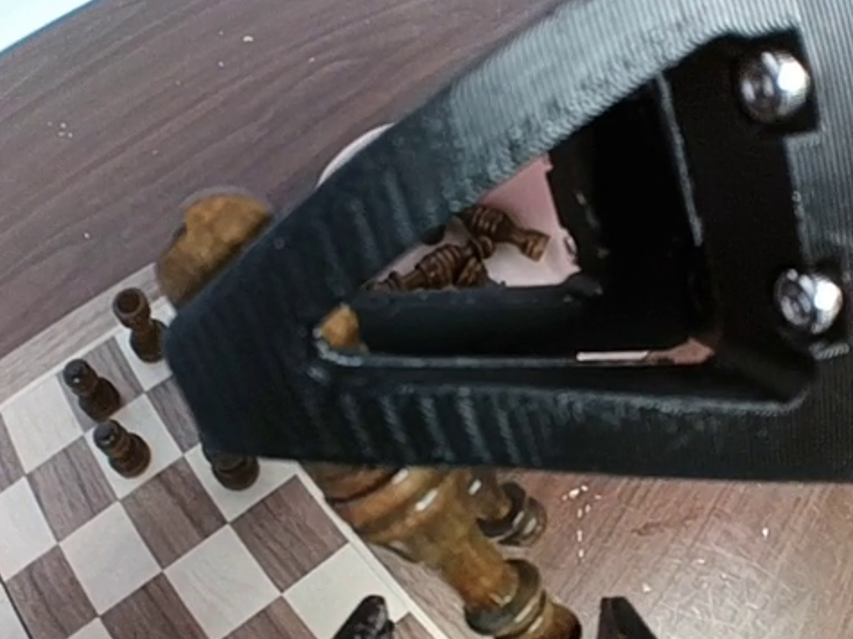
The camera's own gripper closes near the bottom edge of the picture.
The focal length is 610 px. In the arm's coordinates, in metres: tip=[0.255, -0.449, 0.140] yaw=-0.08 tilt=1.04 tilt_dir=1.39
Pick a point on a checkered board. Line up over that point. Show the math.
Checkered board: pixel (72, 591)
Spot straight below the gripper: (497, 625)
Gap right in the picture ≈ -0.131 m
Gap up in the picture ≈ 0.002 m
Picture right, in the arm's axes = (cos(yaw), sin(yaw)) = (cos(-0.08), sin(-0.08)) = (0.997, -0.080)
Picture up, in the arm's axes = (-sin(yaw), cos(yaw)) = (0.080, 0.997)
Move = gap right × picture right + gap up × picture up = -0.131 × (0.997, -0.080) + 0.002 × (0.080, 0.997) = (-0.130, 0.012) m
Goal = tip + move = (0.255, -0.449) + (-0.130, 0.012) = (0.125, -0.437) m
Length of the move = √((-0.130)² + 0.012²) = 0.131 m
Lined up before the move (within 0.02 m)? 0.131 ≥ 0.02, so no
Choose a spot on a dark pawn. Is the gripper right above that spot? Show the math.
Dark pawn: pixel (97, 393)
Spot straight below the gripper: (497, 625)
Gap right in the picture ≈ -0.131 m
Gap up in the picture ≈ 0.071 m
Picture right, in the arm's axes = (cos(yaw), sin(yaw)) = (cos(-0.08), sin(-0.08)) = (0.997, -0.080)
Picture up, in the arm's axes = (-sin(yaw), cos(yaw)) = (0.080, 0.997)
Move = gap right × picture right + gap up × picture up = -0.131 × (0.997, -0.080) + 0.071 × (0.080, 0.997) = (-0.125, 0.081) m
Goal = tip + move = (0.255, -0.449) + (-0.125, 0.081) = (0.130, -0.368) m
Length of the move = √((-0.125)² + 0.081²) = 0.149 m
Lined up (within 0.02 m)? 0.149 ≥ 0.02, so no
